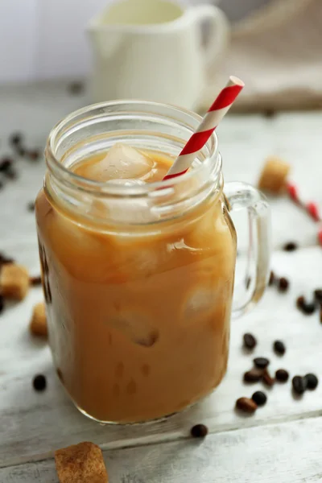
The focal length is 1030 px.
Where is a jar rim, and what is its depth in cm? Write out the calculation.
Position in the image: (124, 189)
Opposite edges: (45, 152), (217, 147)
Span in pixels = sqrt((217 - 45)^2 + (152 - 147)^2) = 172 px
Real span: about 6.8 cm
Depth = focal length * real span / span in pixels = 1030 * 6.8 / 172 = 40.7 cm
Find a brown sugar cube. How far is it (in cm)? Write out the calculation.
Position in the image: (274, 175)
Opposite edges: (268, 190), (280, 159)
Span in pixels = sqrt((280 - 268)^2 + (190 - 159)^2) = 33 px
Real span: about 1.9 cm
Depth = focal length * real span / span in pixels = 1030 * 1.9 / 33 = 59.3 cm
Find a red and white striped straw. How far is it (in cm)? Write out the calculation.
Position in the image: (206, 127)
Opposite edges: (169, 179), (239, 79)
Span in pixels = sqrt((239 - 169)^2 + (179 - 79)^2) = 122 px
Real span: about 4.7 cm
Depth = focal length * real span / span in pixels = 1030 * 4.7 / 122 = 39.7 cm
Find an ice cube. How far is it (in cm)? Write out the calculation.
Position in the image: (121, 164)
Opposite edges: (88, 170), (152, 160)
Span in pixels = sqrt((152 - 88)^2 + (170 - 160)^2) = 65 px
Real span: about 2.8 cm
Depth = focal length * real span / span in pixels = 1030 * 2.8 / 65 = 44.4 cm
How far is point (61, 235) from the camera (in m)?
0.413
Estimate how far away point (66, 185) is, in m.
0.401
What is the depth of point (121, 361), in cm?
42.9
